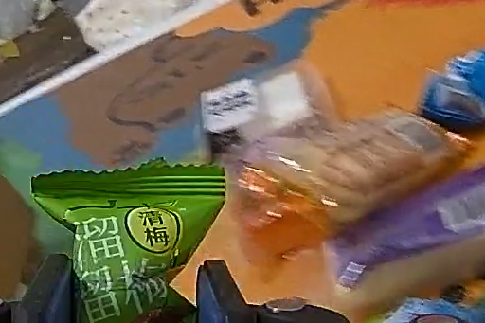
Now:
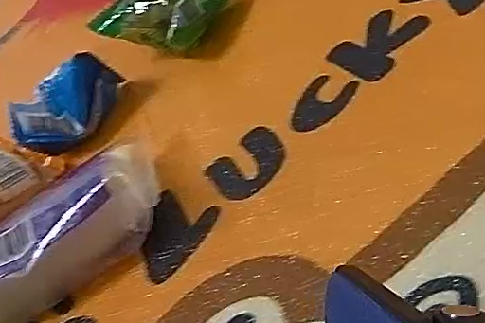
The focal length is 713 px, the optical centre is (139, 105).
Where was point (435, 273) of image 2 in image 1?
out of view
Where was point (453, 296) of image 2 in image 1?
out of view
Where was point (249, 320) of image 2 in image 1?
out of view
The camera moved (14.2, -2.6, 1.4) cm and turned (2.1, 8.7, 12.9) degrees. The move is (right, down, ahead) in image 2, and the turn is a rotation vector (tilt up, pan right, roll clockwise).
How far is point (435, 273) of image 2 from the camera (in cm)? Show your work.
Match in image 1: out of view, so can't triangulate
Depth by eye ≈ 17.5 cm
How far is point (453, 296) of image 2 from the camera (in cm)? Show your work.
Match in image 1: out of view, so can't triangulate
Depth by eye ≈ 16.7 cm
